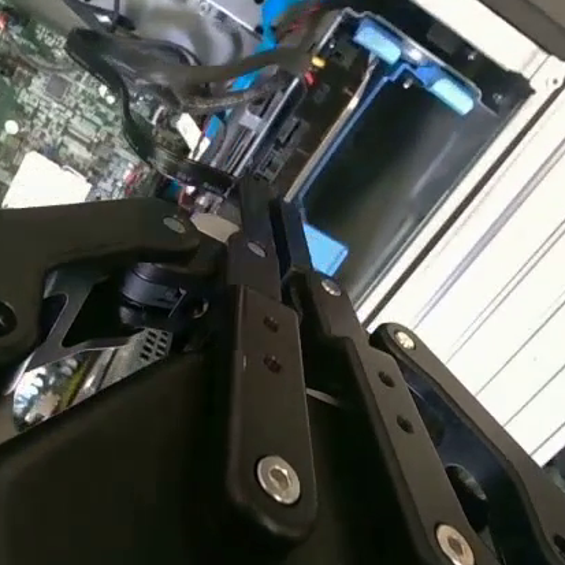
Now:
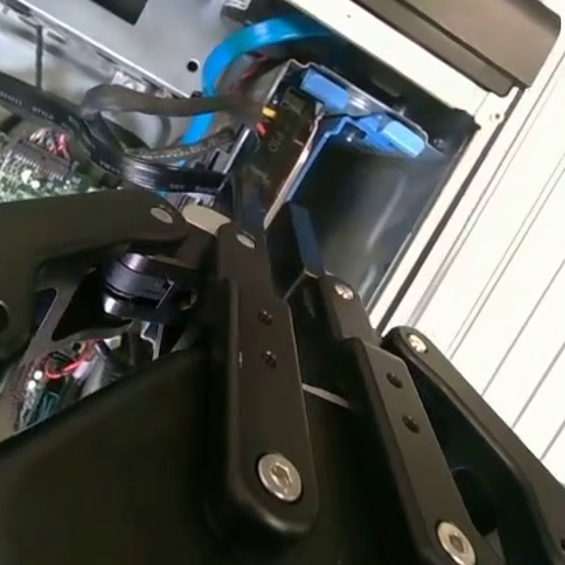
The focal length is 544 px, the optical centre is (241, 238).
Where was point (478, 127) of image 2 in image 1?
[532, 91]
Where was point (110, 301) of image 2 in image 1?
moved
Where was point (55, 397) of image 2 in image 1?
hidden
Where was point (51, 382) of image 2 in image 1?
hidden
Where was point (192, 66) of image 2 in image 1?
out of view
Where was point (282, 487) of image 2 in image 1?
on the gripper
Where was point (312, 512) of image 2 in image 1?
on the gripper
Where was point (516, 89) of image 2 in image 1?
out of view
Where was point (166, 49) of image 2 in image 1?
out of view
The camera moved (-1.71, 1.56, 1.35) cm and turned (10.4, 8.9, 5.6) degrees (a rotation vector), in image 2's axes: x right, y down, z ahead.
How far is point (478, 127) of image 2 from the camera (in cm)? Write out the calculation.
In image 1: (532, 91)
Lens distortion: small
Corrected for the turn = (532, 91) rotated by (-10.4, -8.9, -5.6) degrees = (414, 178)
Parallax in x = 414 - 478 = -64 px
Pixels from centre = 414 - 241 = 173 px
Depth = (focal length × move right - pixels from centre × move ahead) / parallax = (544 × (-1.71) - 173 × 1.35) / (-64) = (-930.24 - 233.55) / (-64) = -1163.79 / (-64) = 18.2 cm
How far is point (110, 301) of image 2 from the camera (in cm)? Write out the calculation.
In image 1: it moved, so can't triangulate
Depth by eye ≈ 10.7 cm
